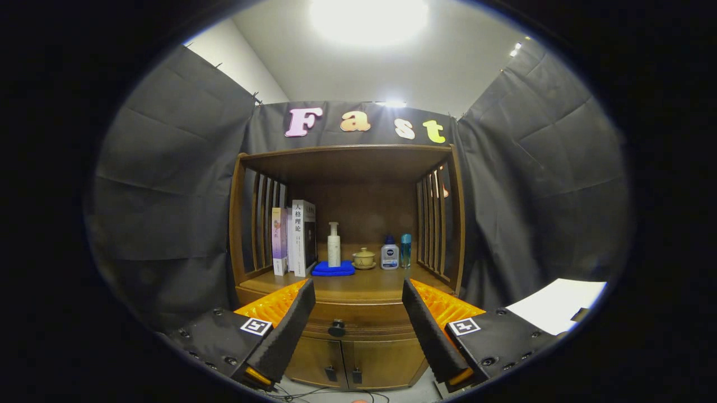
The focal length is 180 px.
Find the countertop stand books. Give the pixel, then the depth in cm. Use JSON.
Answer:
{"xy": [294, 238], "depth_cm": 51.2}

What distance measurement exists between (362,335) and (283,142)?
134.8cm

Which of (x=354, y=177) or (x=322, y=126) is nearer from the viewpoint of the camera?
(x=354, y=177)

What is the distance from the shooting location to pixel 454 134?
4.423 feet

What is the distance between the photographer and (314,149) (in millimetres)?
394

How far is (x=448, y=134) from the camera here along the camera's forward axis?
1.354 metres

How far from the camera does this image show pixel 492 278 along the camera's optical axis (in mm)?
798

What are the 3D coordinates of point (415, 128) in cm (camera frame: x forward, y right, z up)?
(132.2, 42.8, 75.3)

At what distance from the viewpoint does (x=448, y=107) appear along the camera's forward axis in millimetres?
1929

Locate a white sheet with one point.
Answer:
(560,305)

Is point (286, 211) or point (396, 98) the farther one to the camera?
point (396, 98)

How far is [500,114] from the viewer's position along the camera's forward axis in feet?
2.827

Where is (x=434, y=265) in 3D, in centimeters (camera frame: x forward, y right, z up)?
(50.3, 21.5, -19.7)

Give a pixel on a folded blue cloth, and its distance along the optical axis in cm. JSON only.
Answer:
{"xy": [327, 271], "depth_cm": 53.4}

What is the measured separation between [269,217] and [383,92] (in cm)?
244.8

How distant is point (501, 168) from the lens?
913mm

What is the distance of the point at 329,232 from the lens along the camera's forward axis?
70.5cm

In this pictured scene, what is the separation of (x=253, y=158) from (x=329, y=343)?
569 mm

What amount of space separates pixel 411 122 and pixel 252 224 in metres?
1.428

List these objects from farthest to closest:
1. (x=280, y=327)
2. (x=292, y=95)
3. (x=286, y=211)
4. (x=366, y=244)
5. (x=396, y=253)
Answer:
(x=292, y=95)
(x=366, y=244)
(x=396, y=253)
(x=286, y=211)
(x=280, y=327)

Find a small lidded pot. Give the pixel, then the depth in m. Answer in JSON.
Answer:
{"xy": [363, 258], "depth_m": 0.602}

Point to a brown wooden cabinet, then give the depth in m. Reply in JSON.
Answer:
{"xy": [347, 234], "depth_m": 0.707}

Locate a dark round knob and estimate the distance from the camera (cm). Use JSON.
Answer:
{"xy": [336, 328], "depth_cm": 31.2}
